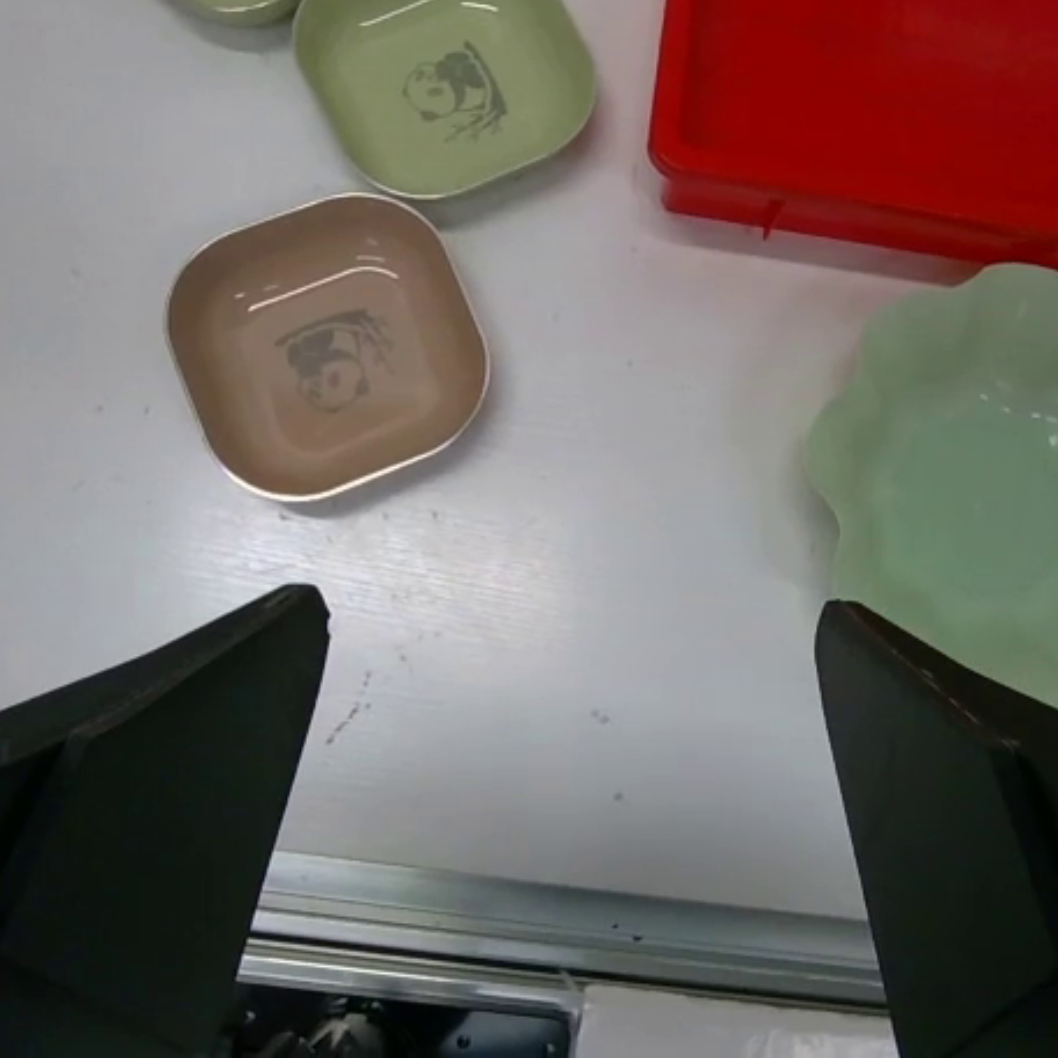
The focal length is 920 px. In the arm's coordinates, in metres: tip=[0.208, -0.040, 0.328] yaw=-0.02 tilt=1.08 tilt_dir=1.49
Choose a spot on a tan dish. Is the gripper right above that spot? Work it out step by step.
Tan dish: at (328, 344)
Spot straight below the gripper: (519, 661)
Gap right in the picture ≈ -0.104 m
Gap up in the picture ≈ 0.162 m
Picture right, in the arm's axes = (cos(yaw), sin(yaw)) = (cos(-0.02), sin(-0.02)) = (1.000, -0.020)
Picture up, in the arm's axes = (-sin(yaw), cos(yaw)) = (0.020, 1.000)
Move = gap right × picture right + gap up × picture up = -0.104 × (1.000, -0.020) + 0.162 × (0.020, 1.000) = (-0.101, 0.164) m
New position = tip + move = (0.208, -0.040) + (-0.101, 0.164) = (0.107, 0.124) m
Distance to move = √((-0.101)² + 0.164²) = 0.193 m
Lined up (within 0.02 m)? 0.193 ≥ 0.02, so no
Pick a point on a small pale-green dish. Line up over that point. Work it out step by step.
Small pale-green dish: at (1028, 467)
Spot straight below the gripper: (519, 661)
Gap right in the picture ≈ 0.279 m
Gap up in the picture ≈ 0.109 m
Picture right, in the arm's axes = (cos(yaw), sin(yaw)) = (cos(-0.02), sin(-0.02)) = (1.000, -0.020)
Picture up, in the arm's axes = (-sin(yaw), cos(yaw)) = (0.020, 1.000)
Move = gap right × picture right + gap up × picture up = 0.279 × (1.000, -0.020) + 0.109 × (0.020, 1.000) = (0.281, 0.103) m
New position = tip + move = (0.208, -0.040) + (0.281, 0.103) = (0.489, 0.063) m
Distance to move = √(0.281² + 0.103²) = 0.299 m
Lined up before the move (within 0.02 m)? 0.299 ≥ 0.02, so no
